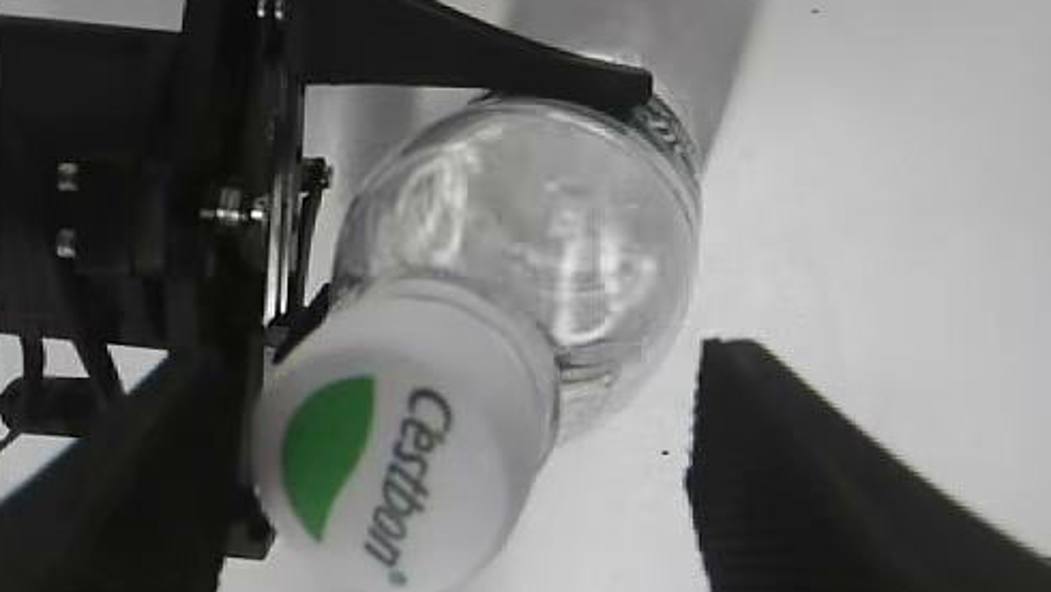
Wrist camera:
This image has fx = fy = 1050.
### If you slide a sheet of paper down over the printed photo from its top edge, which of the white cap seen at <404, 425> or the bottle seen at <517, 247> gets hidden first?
the bottle

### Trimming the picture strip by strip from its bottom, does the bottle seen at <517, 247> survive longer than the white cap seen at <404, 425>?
yes

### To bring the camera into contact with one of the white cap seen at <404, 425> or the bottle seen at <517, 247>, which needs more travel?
the bottle

